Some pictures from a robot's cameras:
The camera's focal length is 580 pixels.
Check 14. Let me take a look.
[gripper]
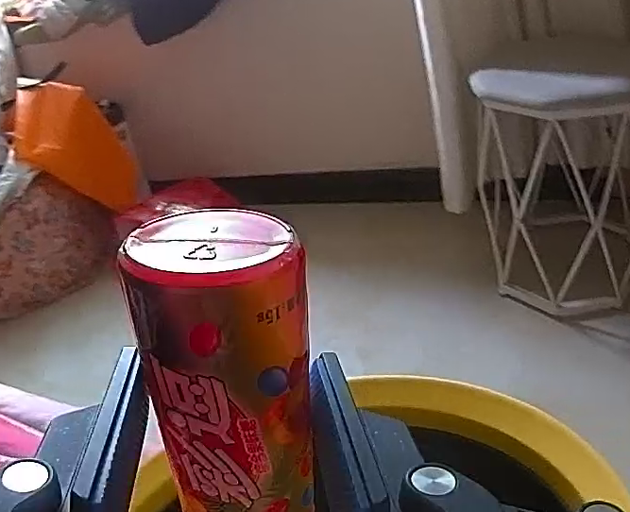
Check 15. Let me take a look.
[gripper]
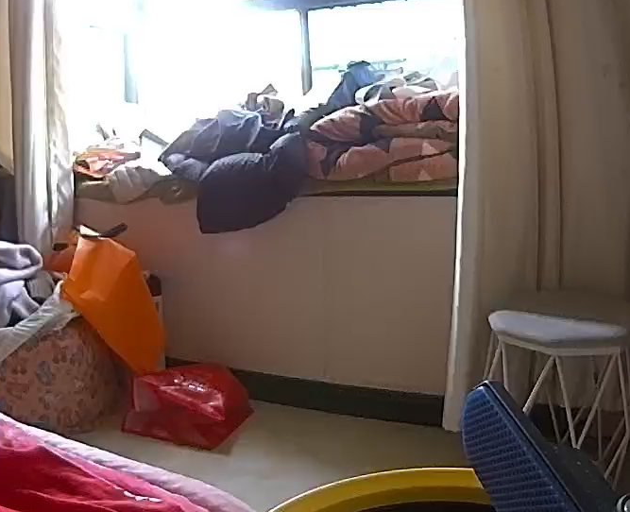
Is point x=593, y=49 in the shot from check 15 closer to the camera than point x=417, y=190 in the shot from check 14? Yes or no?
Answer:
yes
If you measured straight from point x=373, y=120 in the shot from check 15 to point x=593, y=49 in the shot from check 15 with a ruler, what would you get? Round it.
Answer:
roughly 2 feet
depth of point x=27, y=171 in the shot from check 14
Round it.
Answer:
roughly 5 feet
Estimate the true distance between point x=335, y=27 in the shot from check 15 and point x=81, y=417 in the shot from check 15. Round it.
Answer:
roughly 6 feet
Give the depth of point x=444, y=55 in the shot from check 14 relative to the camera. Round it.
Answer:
roughly 3 feet
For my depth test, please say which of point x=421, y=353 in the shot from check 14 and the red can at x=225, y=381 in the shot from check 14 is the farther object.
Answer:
point x=421, y=353 in the shot from check 14
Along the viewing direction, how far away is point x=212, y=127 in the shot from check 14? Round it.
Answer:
roughly 5 feet
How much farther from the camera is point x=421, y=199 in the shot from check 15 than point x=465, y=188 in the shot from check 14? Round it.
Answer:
1 foot
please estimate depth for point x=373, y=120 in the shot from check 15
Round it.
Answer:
roughly 5 feet
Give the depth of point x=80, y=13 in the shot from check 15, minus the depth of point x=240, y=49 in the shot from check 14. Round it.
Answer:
2 feet
